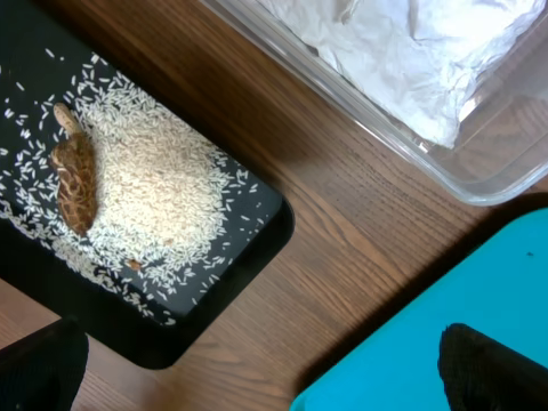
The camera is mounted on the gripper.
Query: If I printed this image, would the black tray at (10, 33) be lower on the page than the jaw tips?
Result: no
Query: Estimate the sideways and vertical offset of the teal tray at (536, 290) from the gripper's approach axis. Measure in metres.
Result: right by 0.206, down by 0.108
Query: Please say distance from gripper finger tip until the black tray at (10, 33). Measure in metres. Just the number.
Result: 0.271
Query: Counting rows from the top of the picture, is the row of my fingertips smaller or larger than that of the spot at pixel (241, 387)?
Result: smaller
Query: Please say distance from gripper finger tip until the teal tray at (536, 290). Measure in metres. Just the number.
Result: 0.278
